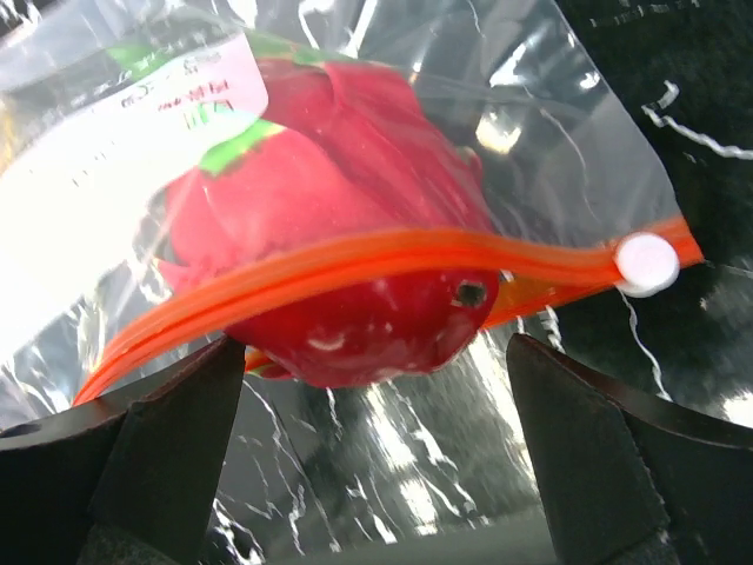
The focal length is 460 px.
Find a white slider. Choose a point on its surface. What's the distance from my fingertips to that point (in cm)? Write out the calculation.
Where the fingertips would meet: at (375, 347), depth ≈ 14.9 cm
White slider: at (647, 259), depth ≈ 12.0 cm
Ahead = object depth − fingertip depth = 12.0 − 14.9 = -2.9 cm
Right of the fingertips ≈ 7.2 cm
Down from the fingertips ≈ -2.7 cm
Distance = √(ahead² + right² + down²) = √((-2.9)² + 7.2² + (-2.7)²) = 8.2 cm
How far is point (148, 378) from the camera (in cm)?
10.7
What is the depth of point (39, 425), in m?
0.081
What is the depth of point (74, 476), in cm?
6.8
